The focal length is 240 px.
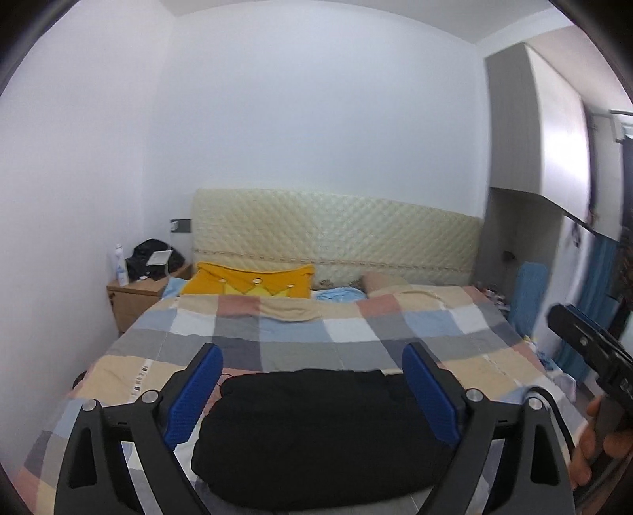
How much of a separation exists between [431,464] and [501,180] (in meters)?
1.54

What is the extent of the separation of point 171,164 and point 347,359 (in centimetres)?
146.1

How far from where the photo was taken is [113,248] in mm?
1075

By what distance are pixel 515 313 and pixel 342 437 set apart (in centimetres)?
123.0

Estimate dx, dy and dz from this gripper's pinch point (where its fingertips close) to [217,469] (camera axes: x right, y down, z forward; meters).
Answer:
(-0.153, 0.272, 0.145)

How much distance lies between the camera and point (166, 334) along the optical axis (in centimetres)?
77.5

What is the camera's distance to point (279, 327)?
931 mm

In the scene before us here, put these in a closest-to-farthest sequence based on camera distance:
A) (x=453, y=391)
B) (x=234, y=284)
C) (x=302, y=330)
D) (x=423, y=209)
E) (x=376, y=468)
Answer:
(x=453, y=391) → (x=376, y=468) → (x=302, y=330) → (x=234, y=284) → (x=423, y=209)

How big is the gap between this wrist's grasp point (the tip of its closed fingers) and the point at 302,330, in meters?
0.81

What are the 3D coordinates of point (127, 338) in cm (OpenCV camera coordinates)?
(-69.8, 23.0, 69.8)

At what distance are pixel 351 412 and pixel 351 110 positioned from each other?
4.645 ft

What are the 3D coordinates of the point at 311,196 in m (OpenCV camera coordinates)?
(-0.015, -0.419, 1.228)

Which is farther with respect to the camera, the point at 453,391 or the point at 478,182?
the point at 478,182

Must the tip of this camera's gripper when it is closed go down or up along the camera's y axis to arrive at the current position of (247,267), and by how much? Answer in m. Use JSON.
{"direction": "up", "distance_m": 0.086}

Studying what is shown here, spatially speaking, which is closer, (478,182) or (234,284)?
(234,284)

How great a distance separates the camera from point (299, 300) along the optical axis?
103.9 cm

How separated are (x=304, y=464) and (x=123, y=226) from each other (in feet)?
5.10

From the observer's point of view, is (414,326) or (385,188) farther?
(385,188)

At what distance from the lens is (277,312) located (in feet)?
3.25

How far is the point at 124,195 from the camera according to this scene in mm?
1091

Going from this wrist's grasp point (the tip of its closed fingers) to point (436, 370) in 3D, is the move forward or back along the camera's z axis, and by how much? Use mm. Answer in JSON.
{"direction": "back", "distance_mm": 44}

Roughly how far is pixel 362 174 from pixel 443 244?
63.5 centimetres

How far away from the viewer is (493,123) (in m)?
1.04

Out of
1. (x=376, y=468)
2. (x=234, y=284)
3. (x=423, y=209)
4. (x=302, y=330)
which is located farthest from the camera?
(x=423, y=209)

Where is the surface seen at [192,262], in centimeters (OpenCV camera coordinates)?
(-78.5, -9.6, 143.2)

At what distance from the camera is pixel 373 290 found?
120.8 cm

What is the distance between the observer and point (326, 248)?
4.286 ft
